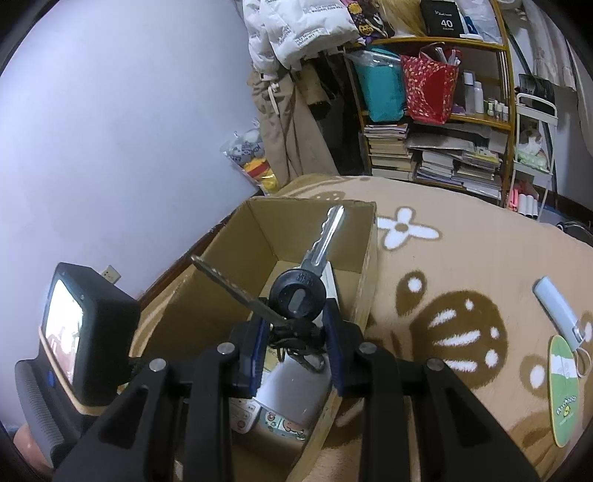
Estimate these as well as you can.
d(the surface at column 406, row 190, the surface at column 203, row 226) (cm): 103.2
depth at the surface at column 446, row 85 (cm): 49.9
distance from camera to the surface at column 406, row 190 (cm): 37.4
